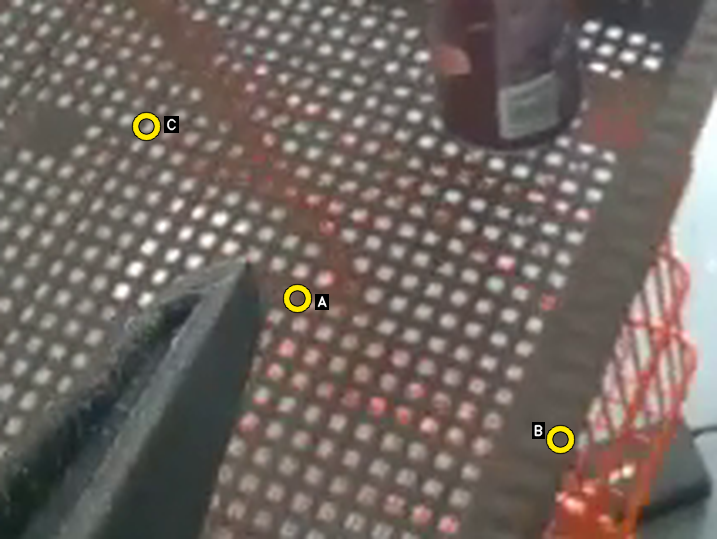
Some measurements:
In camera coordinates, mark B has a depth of 0.321 m.
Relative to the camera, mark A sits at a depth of 0.458 m.
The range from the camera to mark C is 0.518 m.
